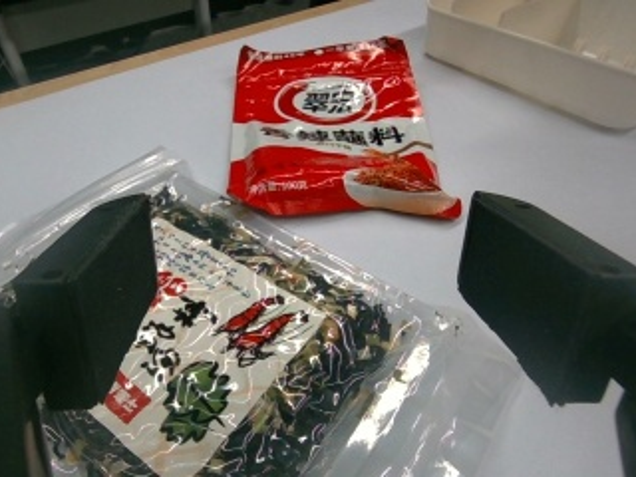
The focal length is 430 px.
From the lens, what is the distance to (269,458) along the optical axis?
162 mm

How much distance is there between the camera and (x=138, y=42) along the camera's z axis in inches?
70.24

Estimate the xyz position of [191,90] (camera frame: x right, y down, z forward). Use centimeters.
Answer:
(-11.9, -13.9, 39.5)

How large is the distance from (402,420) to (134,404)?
111mm

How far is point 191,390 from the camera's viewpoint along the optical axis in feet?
0.573

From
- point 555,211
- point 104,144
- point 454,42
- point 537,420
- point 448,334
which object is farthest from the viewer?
point 454,42

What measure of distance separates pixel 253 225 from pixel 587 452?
7.51 inches

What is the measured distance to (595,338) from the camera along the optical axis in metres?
0.071

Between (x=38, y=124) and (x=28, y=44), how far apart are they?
1445 mm

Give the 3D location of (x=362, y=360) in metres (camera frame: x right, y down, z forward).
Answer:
(0.020, 0.055, 0.197)

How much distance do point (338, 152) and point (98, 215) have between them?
9.34 inches

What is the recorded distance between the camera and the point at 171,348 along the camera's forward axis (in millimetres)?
187

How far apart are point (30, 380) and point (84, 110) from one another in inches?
14.32

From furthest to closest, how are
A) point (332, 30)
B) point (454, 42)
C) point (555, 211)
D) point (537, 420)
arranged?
1. point (332, 30)
2. point (454, 42)
3. point (555, 211)
4. point (537, 420)

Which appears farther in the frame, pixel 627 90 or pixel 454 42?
pixel 454 42

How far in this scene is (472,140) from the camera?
359 mm

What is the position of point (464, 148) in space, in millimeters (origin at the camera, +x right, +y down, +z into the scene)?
(114, -71, 350)

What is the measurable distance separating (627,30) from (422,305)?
0.409 m

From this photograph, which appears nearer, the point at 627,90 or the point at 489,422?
the point at 489,422

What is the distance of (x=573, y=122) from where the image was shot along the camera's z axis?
38.8 cm

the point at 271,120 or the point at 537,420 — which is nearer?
the point at 537,420

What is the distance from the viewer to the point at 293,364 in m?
0.190

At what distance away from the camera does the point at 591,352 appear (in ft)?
0.235
